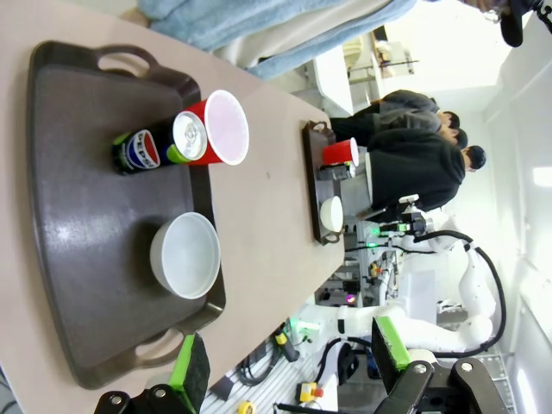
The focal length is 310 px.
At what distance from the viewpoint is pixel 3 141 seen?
0.229 meters

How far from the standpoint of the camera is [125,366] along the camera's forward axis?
337 mm

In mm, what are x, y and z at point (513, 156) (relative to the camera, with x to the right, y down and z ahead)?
(2821, -662, 2795)

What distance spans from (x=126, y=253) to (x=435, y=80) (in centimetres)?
445.9

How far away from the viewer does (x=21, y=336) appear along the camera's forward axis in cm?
23.5

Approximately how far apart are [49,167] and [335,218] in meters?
0.872

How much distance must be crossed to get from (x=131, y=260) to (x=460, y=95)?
177.07 inches

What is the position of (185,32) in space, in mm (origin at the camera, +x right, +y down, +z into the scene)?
(-174, -376, 557)

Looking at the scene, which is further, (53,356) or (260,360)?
(260,360)

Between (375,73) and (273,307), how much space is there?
13.670 ft

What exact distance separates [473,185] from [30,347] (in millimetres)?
4615

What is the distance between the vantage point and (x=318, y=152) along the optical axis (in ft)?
3.337

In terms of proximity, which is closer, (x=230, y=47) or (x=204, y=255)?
(x=204, y=255)

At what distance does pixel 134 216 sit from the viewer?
0.398m

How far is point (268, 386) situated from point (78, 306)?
791 millimetres

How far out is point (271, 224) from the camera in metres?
0.744

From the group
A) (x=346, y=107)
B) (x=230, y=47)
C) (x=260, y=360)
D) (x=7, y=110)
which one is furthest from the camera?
(x=346, y=107)

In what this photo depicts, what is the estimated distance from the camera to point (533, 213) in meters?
2.370

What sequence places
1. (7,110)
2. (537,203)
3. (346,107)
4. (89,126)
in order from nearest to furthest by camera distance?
(7,110) → (89,126) → (346,107) → (537,203)

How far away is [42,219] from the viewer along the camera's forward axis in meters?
0.276

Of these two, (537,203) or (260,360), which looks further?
(537,203)

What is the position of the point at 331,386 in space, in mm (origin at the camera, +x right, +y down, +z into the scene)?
(285, 791, 1264)

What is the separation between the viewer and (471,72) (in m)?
3.222
